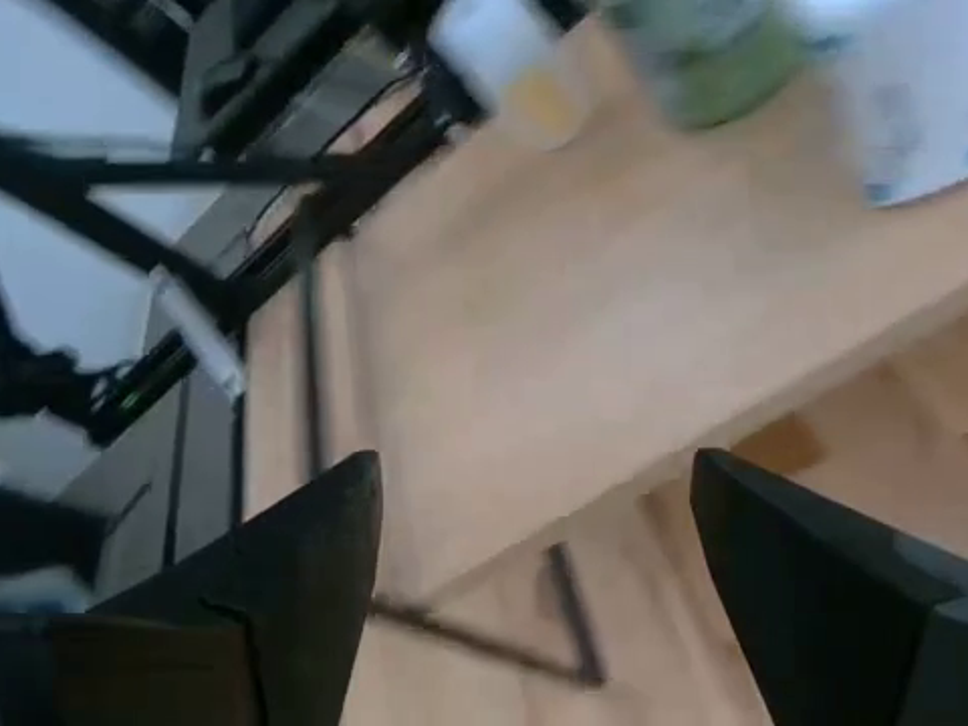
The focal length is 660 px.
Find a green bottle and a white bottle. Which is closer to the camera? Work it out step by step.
Green bottle: at (716, 51), depth ≈ 18.6 cm
White bottle: at (930, 61), depth ≈ 12.7 cm
Depths: 12.7 < 18.6
Closer: white bottle
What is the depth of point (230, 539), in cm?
7.2
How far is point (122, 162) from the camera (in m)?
0.576
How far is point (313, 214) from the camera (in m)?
0.681
